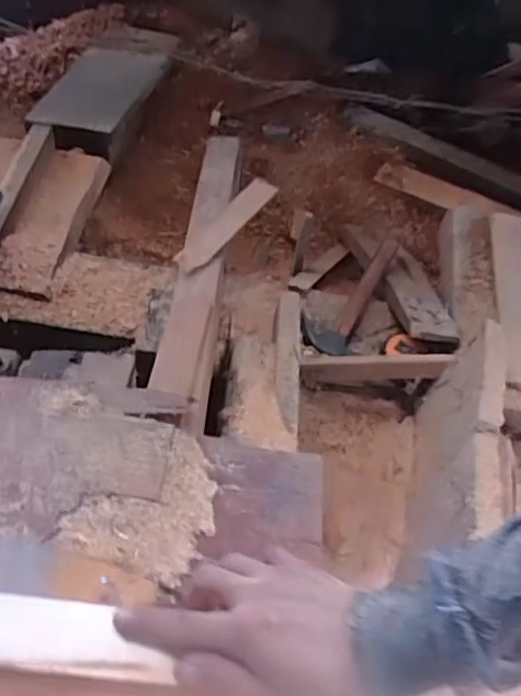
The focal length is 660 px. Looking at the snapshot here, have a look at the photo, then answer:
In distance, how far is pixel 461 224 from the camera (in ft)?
3.659

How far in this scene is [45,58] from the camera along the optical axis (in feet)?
5.896

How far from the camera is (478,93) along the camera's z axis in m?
1.762

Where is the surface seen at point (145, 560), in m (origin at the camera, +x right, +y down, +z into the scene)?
(-0.095, 0.173, 0.512)

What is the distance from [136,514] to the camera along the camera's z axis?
1.777 ft

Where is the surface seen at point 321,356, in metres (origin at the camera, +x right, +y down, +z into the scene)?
(0.082, 0.018, 0.955)

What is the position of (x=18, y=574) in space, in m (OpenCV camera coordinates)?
(-0.189, 0.176, 0.480)

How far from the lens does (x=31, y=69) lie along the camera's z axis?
1813 mm

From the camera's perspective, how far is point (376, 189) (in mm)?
1582

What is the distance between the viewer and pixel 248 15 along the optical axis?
178.1 cm

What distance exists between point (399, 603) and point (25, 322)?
0.772 meters

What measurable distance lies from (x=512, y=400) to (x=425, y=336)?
144mm

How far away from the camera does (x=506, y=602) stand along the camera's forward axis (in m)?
0.338

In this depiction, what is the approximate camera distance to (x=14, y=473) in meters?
0.556

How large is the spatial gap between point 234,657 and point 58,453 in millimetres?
280
